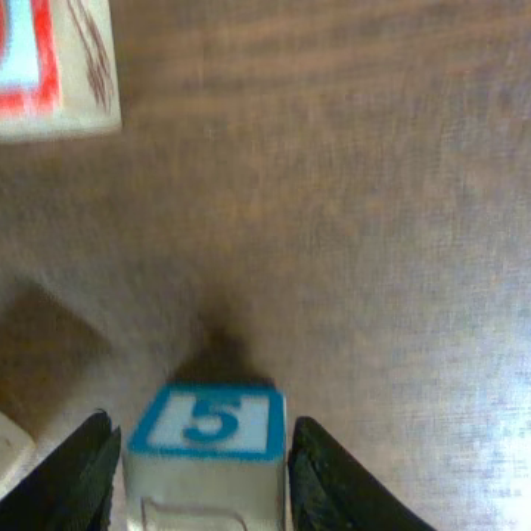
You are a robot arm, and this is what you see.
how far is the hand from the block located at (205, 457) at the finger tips About 0.5 in.
